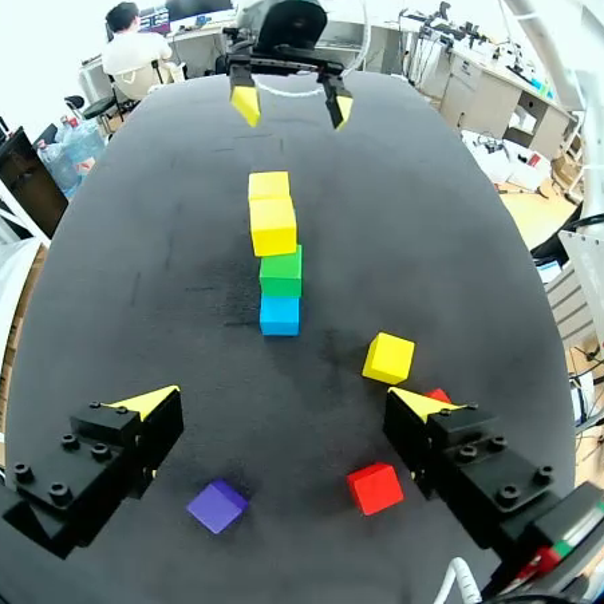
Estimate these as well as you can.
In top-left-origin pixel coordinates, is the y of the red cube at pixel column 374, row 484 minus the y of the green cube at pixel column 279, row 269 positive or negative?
Positive.
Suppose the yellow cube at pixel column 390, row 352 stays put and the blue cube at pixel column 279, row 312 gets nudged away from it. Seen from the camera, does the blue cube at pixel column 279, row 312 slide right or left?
Left.
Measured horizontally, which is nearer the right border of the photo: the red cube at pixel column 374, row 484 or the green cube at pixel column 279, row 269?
The red cube.
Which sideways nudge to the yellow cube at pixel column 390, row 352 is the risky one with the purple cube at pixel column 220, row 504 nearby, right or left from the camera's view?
Left.
